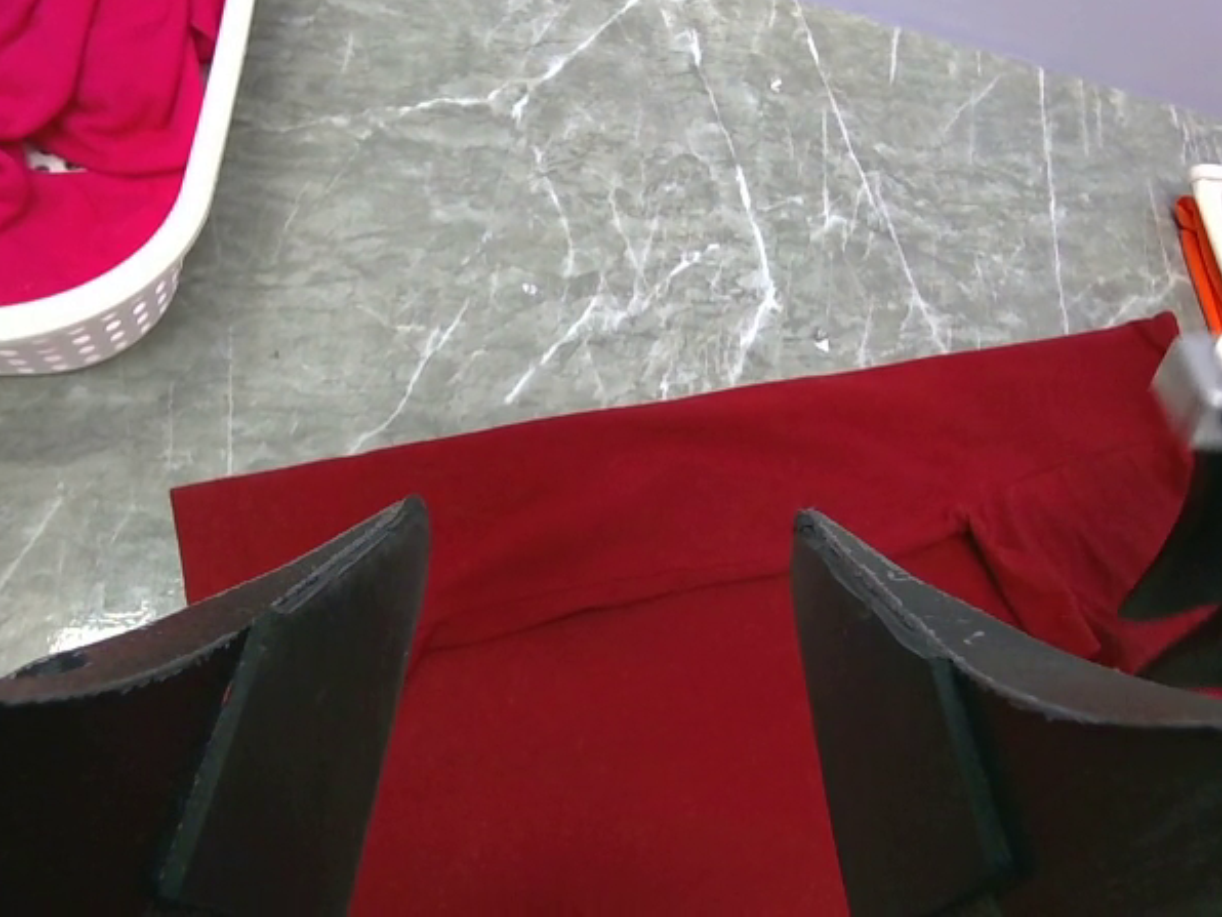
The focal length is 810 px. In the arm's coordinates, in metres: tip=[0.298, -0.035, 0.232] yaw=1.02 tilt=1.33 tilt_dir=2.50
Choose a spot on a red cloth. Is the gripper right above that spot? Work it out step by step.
Red cloth: pixel (603, 753)
Where the gripper would land: (443, 675)
Error right in the picture ≈ 0.072 m
Error up in the picture ≈ -0.028 m
Picture right, in the arm's axes = (cos(yaw), sin(yaw)) = (cos(1.02), sin(1.02)) = (0.523, 0.852)
Picture up, in the arm's axes = (-sin(yaw), cos(yaw)) = (-0.852, 0.523)
Move = error right * picture right + error up * picture up = 0.072 * (0.523, 0.852) + (-0.028) * (-0.852, 0.523) = (0.062, 0.047) m
New position = tip + move = (0.298, -0.035) + (0.062, 0.047) = (0.360, 0.012) m
Distance to move = sqrt(0.062^2 + 0.047^2) = 0.078 m
Lined up (within 0.02 m)? 0.078 >= 0.02, so no
